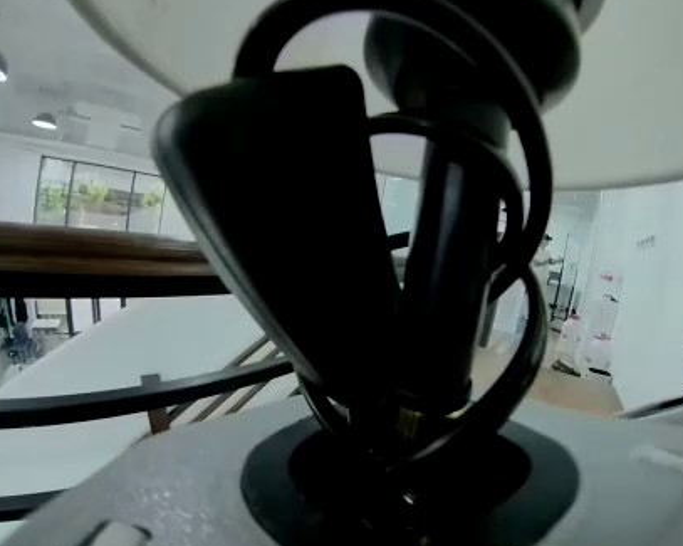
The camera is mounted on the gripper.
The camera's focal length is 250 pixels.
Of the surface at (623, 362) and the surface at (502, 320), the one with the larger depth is the surface at (502, 320).
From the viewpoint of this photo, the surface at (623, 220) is 5.9 ft away.
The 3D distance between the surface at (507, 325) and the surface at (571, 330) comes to 3.1 ft.
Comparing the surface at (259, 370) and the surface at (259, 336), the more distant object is the surface at (259, 336).
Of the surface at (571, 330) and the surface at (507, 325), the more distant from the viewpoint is the surface at (507, 325).
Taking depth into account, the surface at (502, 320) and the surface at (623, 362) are 6.4 ft apart.
